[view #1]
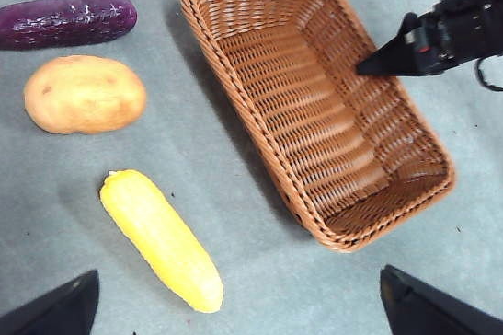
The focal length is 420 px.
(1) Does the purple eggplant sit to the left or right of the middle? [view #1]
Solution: Left.
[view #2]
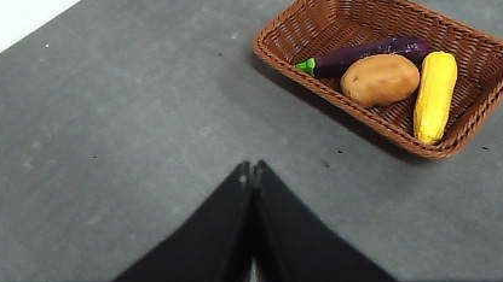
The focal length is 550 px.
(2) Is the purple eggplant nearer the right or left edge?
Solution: Right.
